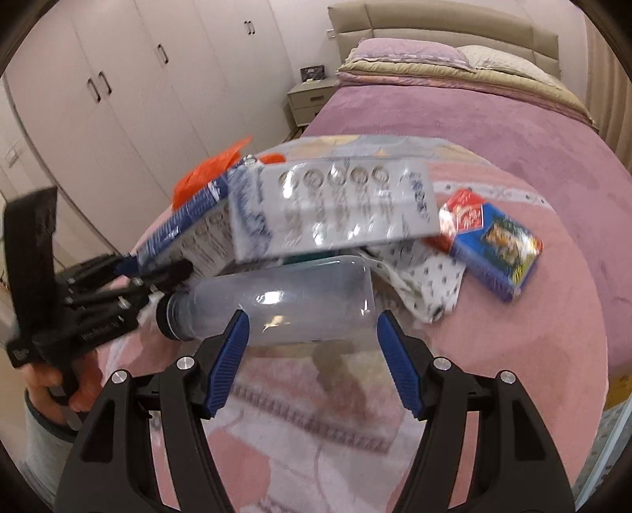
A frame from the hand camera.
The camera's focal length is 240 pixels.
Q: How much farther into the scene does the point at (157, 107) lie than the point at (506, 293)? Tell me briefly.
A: 677 millimetres, approximately.
